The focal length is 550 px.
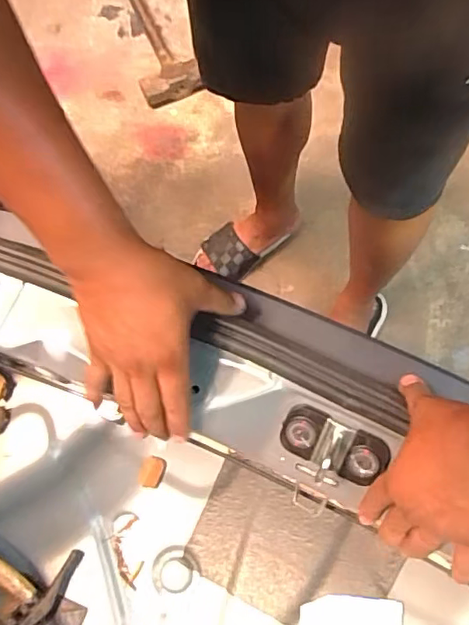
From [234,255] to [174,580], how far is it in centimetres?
69.6

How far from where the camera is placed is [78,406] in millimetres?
645

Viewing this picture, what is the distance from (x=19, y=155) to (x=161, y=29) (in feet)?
3.987

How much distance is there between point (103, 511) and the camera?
663 mm

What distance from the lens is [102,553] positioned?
650mm

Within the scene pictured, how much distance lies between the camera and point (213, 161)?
1.336 meters

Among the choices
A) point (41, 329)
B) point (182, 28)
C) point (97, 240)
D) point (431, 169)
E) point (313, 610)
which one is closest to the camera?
point (97, 240)

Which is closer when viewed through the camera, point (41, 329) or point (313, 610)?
point (41, 329)

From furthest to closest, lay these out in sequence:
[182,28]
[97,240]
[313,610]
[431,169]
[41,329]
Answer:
[182,28], [431,169], [313,610], [41,329], [97,240]

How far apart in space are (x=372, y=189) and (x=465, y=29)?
20.1 centimetres

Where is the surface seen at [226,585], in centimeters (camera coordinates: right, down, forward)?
(-0.9, 32.1, 62.6)

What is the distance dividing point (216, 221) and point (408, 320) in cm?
48.2

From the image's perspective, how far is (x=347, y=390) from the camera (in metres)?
0.472

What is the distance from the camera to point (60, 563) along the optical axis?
641 mm

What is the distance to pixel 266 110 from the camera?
0.878m

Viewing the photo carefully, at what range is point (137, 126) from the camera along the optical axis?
1367 millimetres

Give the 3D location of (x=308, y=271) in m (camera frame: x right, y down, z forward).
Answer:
(0.166, -0.088, 1.223)

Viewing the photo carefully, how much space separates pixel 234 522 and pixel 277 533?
0.054 metres

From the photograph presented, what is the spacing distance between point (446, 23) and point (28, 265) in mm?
470

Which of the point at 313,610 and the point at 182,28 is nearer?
the point at 313,610

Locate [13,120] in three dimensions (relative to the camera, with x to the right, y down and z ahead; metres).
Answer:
(-0.147, -0.127, 0.387)

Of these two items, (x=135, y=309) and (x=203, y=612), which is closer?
(x=135, y=309)

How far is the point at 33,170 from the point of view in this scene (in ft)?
1.309
